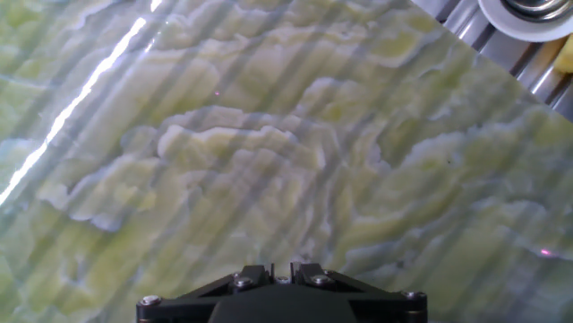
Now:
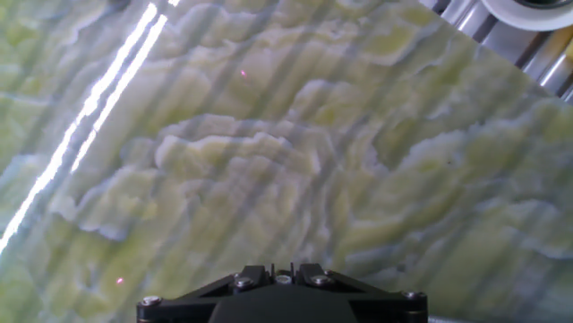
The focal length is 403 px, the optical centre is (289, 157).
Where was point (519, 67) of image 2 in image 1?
[513, 75]
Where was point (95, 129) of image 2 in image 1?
[96, 116]
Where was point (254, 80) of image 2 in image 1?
[263, 74]
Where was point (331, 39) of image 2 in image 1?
[341, 39]
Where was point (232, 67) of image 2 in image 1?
[242, 61]
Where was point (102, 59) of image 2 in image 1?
[109, 46]
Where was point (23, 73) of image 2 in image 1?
[22, 55]
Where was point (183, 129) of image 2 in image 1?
[188, 120]
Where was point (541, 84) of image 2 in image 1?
[532, 92]
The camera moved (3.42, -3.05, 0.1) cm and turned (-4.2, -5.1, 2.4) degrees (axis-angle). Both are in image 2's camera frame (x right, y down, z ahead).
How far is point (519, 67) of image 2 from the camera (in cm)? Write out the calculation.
Match in image 1: (513, 75)
Lens distortion: small
With the camera's turn undone = (513, 75) rotated by (4.2, 5.1, -2.4) degrees = (563, 27)
Disparity in x = 563 − 519 = 44 px
Pixels from centre = 563 − 289 = 274 px
Depth = (focal length × move right − pixels from centre × move ahead) ÷ disparity = (403 × 3.42 − 274 × 0.1) ÷ 44 = (1378.26 − 27.4) ÷ 44 = 1350.86 ÷ 44 = 30.7 cm
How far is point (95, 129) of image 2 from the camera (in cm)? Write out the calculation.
Match in image 1: (96, 116)
Lens distortion: small
With the camera's turn undone = (96, 116) rotated by (4.2, 5.1, -2.4) degrees = (135, 95)
Disparity in x = 135 − 95 = 40 px
Pixels from centre = 135 − 289 = -154 px
Depth = (focal length × move right − pixels from centre × move ahead) ÷ disparity = (403 × 3.42 − (-154) × 0.1) ÷ 40 = (1378.26 − (-15.4)) ÷ 40 = 1393.66 ÷ 40 = 34.8 cm
